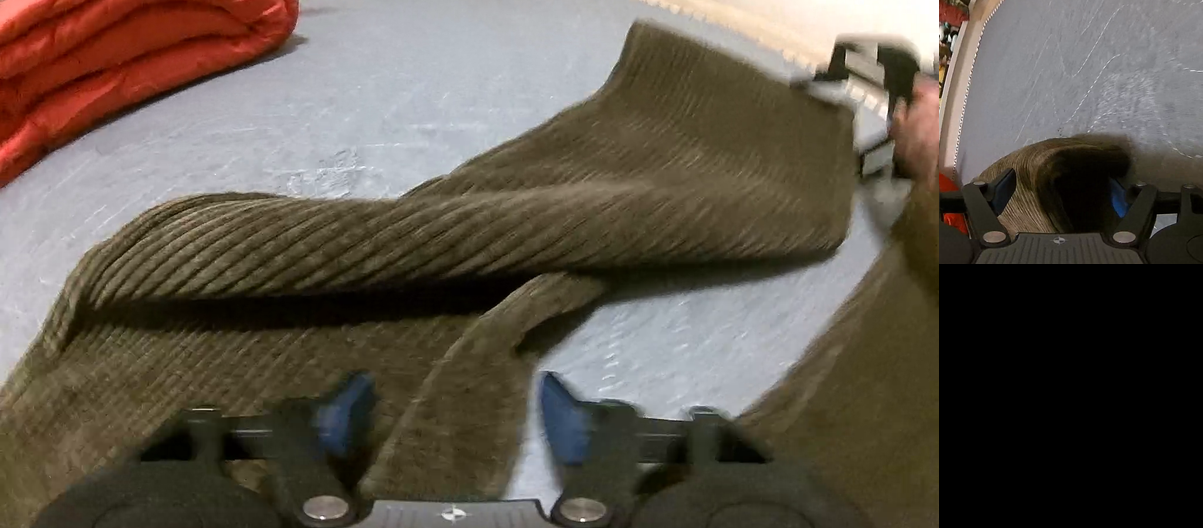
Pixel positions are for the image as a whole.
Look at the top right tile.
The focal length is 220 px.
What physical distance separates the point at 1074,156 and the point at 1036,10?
1.091 feet

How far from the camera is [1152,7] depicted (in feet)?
0.452

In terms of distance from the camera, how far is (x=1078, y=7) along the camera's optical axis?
9.07 inches

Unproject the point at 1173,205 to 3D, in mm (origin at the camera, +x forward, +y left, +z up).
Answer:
(83, -43, -31)

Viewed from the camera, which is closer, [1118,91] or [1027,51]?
[1118,91]

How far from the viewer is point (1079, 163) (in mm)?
133

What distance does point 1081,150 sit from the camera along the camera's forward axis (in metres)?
0.135

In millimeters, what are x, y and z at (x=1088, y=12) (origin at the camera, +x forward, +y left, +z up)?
(211, -20, 127)

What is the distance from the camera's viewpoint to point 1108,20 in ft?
0.593

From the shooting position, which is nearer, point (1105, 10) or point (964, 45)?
point (1105, 10)

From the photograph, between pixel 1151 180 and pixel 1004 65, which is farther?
pixel 1004 65

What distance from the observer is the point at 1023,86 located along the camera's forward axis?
0.343 m

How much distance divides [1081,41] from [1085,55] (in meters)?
0.024

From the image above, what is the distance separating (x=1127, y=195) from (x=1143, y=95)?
0.245ft

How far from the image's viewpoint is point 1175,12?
0.120 metres

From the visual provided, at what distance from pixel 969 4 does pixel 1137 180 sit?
1.225 meters

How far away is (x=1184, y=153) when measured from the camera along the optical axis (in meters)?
0.112

